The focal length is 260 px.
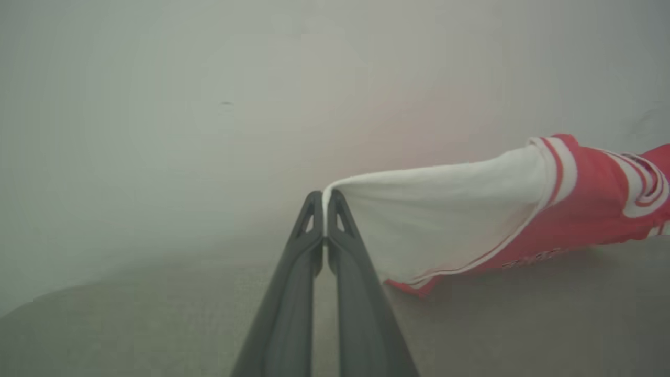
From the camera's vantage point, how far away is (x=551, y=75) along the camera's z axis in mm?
400

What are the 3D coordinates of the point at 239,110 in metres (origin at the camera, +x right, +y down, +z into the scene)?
(-0.137, -0.102, 0.374)

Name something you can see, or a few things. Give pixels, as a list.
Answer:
- garment (586, 209)

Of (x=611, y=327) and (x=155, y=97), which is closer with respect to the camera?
(x=611, y=327)

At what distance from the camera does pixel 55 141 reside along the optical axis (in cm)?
36.3

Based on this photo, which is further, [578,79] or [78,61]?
[578,79]

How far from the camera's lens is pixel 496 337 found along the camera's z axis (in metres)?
0.232

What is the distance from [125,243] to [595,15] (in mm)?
845

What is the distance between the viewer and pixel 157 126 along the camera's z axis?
37.1 centimetres

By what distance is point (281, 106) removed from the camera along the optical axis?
378 mm

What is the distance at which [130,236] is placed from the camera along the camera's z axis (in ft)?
1.396

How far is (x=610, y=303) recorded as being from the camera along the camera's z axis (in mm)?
259

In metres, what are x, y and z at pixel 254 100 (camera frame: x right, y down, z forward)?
(-0.115, -0.116, 0.370)

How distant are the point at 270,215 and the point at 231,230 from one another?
72mm

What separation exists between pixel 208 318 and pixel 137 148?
281mm

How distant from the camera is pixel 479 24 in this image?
35.9 cm

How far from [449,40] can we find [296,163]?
291mm

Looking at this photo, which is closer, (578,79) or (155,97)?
(155,97)
